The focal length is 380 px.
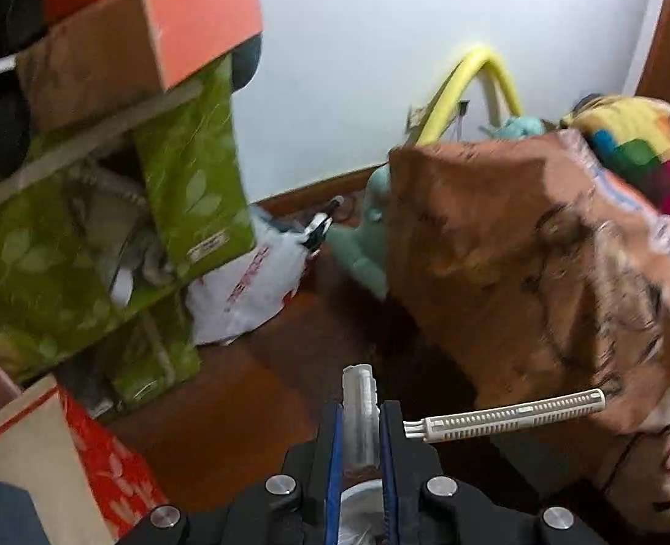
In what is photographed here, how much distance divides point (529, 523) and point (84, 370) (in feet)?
2.435

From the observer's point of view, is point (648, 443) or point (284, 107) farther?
point (284, 107)

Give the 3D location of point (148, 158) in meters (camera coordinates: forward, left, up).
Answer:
(0.366, 0.204, 0.129)

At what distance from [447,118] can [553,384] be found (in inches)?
40.68

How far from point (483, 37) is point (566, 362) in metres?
1.267

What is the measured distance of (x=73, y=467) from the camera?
0.975 feet

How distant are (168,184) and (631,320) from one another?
540mm

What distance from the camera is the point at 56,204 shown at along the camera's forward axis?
0.314 meters

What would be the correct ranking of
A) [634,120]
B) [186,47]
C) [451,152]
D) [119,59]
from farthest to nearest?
[634,120], [451,152], [186,47], [119,59]

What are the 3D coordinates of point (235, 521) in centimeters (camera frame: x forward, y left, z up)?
(6.1, 2.1, -4.8)

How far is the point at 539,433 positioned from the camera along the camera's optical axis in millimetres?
388

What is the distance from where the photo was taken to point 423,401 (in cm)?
72.7

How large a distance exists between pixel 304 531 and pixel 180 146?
1.360 ft

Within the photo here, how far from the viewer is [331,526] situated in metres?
0.066

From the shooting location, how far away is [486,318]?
1.433 ft

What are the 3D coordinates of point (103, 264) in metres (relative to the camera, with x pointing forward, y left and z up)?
(0.410, 0.291, 0.018)

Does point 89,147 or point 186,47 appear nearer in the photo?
point 186,47

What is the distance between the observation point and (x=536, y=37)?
1.227 meters

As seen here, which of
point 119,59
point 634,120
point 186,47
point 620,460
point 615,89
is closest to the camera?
point 119,59

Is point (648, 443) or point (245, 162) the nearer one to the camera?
point (648, 443)

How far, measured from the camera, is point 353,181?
122.8cm

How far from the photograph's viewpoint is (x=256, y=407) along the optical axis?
710 millimetres

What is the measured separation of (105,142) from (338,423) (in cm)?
36.9
